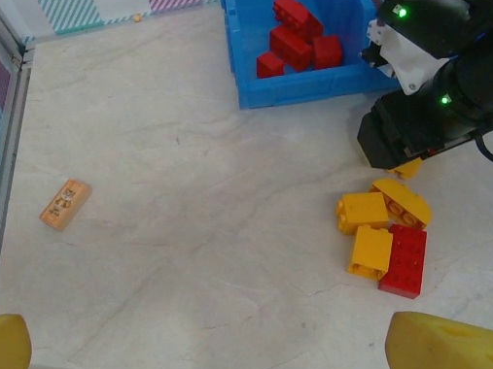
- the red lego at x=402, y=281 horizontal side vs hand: right
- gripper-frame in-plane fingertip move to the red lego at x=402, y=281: 18.0 cm to the right, 15.3 cm down
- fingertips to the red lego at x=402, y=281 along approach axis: 20.4 cm
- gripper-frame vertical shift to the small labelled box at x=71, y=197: 13.3 cm down
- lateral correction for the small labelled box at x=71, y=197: 15.6 cm to the left
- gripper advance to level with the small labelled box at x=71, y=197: 33.3 cm
